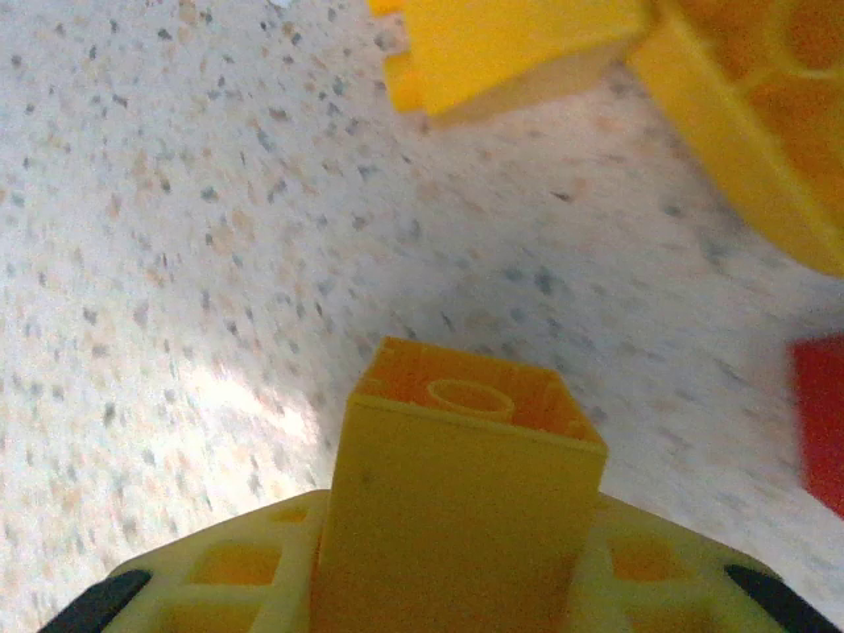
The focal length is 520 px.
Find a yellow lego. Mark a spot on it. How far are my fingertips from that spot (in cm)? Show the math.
Where the fingertips would meet: at (431, 513), depth ~ 9.3 cm
Yellow lego: at (470, 46), depth ~ 7.0 cm
Forward = object depth - fingertip depth = 7.0 - 9.3 = -2.3 cm
Right of the fingertips ~ 0.5 cm
Down from the fingertips ~ -7.2 cm
Distance = sqrt(forward**2 + right**2 + down**2) = sqrt((-2.3)**2 + 0.5**2 + (-7.2)**2) = 7.6 cm
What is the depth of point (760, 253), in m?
0.10
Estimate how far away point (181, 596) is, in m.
0.06
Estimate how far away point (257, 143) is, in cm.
9.8
